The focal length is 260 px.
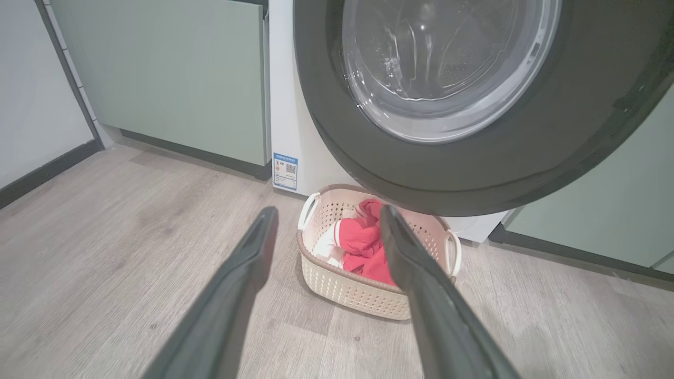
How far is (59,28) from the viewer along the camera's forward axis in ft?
2.01

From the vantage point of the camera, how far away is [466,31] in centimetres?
43.9

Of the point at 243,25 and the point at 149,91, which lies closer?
the point at 243,25

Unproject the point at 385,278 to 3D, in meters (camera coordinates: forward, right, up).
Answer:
(0.504, 0.093, -0.155)

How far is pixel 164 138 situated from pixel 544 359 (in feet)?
3.71

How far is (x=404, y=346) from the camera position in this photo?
1.667ft

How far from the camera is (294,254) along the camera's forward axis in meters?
0.64

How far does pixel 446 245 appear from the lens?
0.54 metres

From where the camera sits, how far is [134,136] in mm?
831

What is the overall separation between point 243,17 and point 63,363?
72.0 cm

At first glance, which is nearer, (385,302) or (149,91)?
(385,302)

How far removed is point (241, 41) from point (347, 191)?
0.40 m

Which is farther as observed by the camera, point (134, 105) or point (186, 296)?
point (134, 105)

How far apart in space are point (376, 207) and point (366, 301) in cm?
20.0

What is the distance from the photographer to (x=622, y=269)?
0.69 metres

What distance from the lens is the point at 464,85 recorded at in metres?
0.49

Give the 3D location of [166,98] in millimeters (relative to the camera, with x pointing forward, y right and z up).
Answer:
(675, -458, 272)

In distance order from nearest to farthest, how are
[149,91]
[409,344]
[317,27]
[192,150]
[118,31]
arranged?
[317,27], [409,344], [118,31], [149,91], [192,150]

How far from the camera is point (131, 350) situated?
442 mm

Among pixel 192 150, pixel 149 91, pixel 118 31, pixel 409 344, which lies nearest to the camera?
pixel 409 344

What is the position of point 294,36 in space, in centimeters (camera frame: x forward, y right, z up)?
(46.3, -7.8, 29.8)

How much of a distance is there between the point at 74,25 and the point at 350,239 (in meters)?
0.87

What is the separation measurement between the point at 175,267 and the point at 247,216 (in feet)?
0.70
